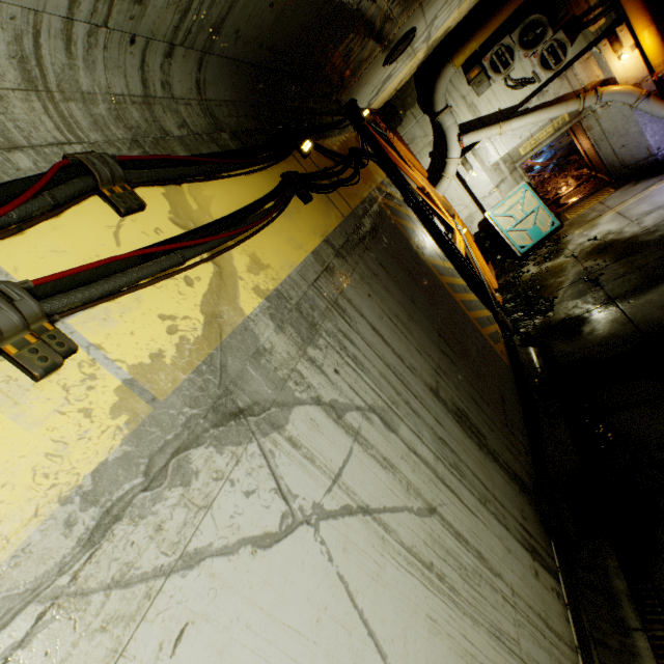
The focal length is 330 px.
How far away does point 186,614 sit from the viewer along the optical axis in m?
1.26

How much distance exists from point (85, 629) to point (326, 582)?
1063 mm

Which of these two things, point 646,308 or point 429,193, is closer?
point 646,308

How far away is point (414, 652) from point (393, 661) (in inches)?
7.8

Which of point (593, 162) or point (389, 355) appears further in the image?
point (593, 162)

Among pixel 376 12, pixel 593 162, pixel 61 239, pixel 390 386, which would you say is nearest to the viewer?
pixel 61 239

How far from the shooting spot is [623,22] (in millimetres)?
9180

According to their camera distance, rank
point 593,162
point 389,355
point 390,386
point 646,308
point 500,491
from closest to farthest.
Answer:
1. point 390,386
2. point 389,355
3. point 500,491
4. point 646,308
5. point 593,162

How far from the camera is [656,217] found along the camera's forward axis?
28.0ft

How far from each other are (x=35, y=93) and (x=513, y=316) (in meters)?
10.1

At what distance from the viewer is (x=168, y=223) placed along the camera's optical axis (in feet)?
7.00

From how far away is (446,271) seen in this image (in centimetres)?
691

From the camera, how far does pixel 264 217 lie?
2789 millimetres

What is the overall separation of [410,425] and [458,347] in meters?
2.46

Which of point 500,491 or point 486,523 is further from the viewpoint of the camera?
point 500,491

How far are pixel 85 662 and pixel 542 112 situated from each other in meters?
14.0

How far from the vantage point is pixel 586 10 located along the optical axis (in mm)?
9258

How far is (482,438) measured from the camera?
4070 mm

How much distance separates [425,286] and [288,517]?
172 inches

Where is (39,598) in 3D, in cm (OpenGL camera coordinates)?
(-90, -82, -103)

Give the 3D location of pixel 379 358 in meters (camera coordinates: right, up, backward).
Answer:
(0.46, -0.26, -3.21)

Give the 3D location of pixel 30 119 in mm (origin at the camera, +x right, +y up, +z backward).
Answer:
(-1590, 1120, -1752)

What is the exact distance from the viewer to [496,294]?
1065 cm
